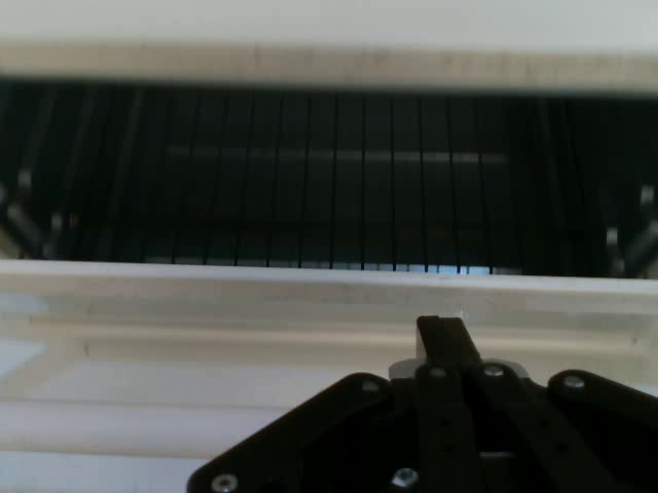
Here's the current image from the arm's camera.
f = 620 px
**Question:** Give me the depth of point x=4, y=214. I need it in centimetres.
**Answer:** 39.2 cm

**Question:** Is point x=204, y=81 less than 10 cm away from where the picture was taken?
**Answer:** Nope

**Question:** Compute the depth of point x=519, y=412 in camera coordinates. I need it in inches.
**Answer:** 4.5 in

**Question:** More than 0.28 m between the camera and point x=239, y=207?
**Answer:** Yep

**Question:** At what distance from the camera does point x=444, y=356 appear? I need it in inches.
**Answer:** 5.9 in

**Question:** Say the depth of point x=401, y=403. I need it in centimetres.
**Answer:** 13.2 cm

